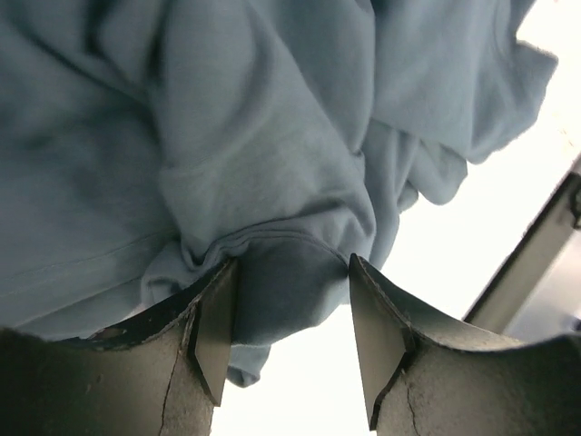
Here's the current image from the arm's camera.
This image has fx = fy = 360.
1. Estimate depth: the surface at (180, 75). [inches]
4.0 inches.
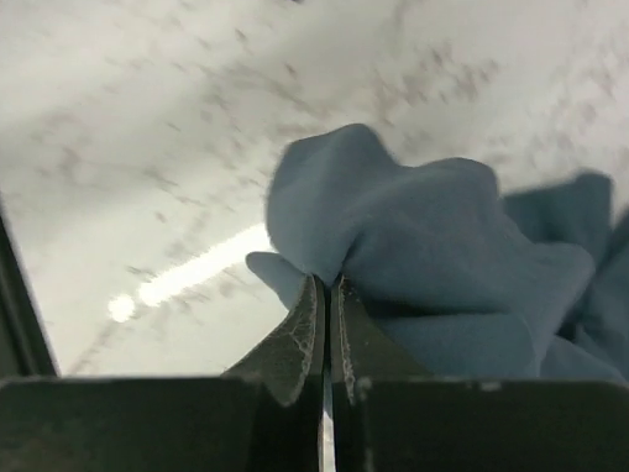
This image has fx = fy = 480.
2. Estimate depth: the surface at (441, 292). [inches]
6.5 inches.
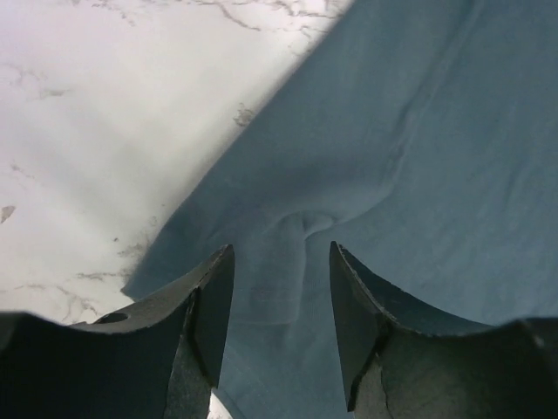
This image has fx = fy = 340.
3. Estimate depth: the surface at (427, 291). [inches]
9.8 inches.
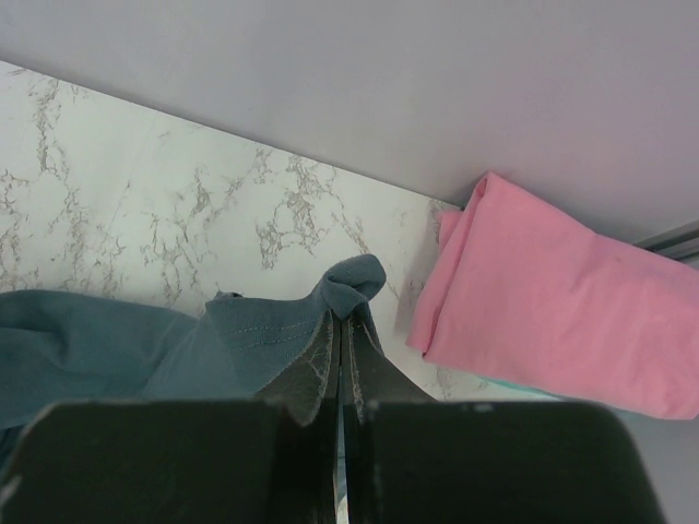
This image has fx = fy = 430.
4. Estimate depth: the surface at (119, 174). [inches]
16.5 inches.
